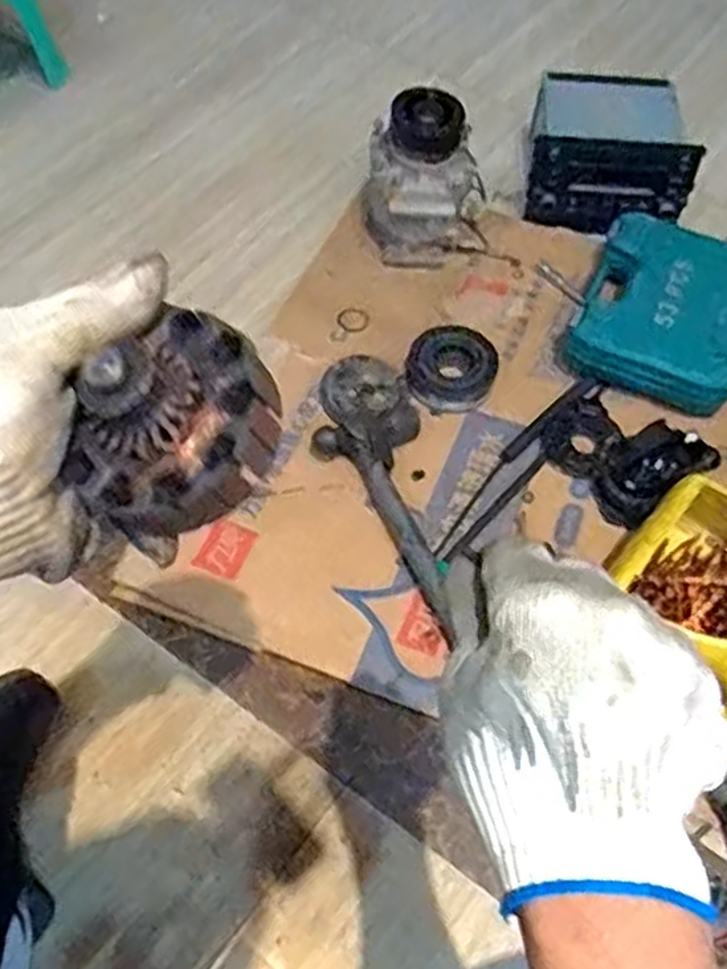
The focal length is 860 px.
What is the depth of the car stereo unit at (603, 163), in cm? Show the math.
Opposite edges: (528, 153), (705, 153)
Actual span ≈ 24.2 cm
Span in the image = 705 − 528 = 177 px
Distance = focal length × actual span ÷ span in the image = 860 × 24.2 ÷ 177 = 117.6 cm
